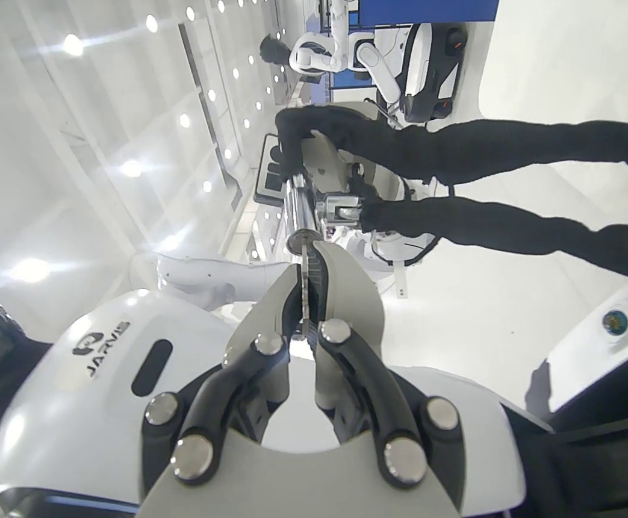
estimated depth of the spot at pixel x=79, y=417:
26.6 cm
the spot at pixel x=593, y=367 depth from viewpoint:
58.4 cm
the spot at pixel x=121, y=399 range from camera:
28.7 cm
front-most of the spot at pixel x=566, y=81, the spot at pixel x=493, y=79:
The spot at pixel x=566, y=81
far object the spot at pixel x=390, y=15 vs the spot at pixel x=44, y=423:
The spot at pixel x=390, y=15
